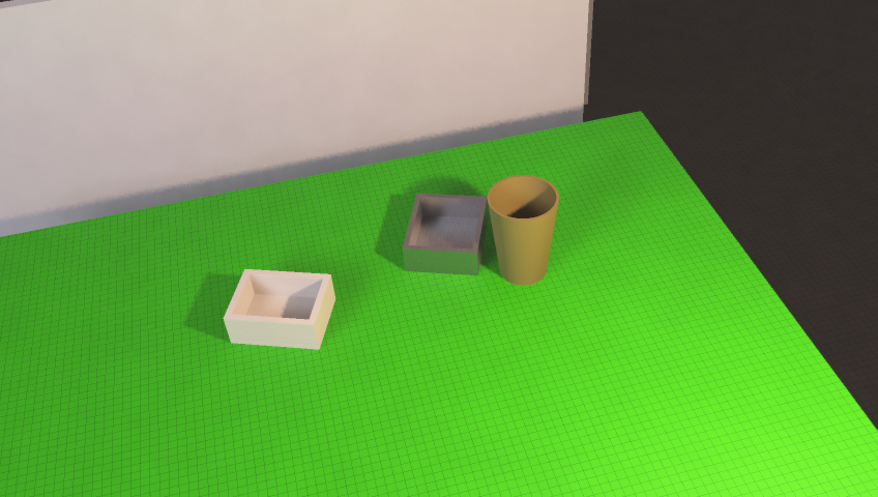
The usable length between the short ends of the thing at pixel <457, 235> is 4 inches.
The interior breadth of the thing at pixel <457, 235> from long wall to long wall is 3 inches.
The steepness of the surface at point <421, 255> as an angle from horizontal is 89 deg.
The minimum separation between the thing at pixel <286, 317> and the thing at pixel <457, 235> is 4 inches.
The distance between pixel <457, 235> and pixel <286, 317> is 9 inches.
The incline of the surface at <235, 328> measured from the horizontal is 90 deg.
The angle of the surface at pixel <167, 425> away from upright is 90 deg.
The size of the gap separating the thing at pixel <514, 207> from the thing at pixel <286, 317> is 8 inches.
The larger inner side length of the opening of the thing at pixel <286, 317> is 3 inches.
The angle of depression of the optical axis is 42 deg.
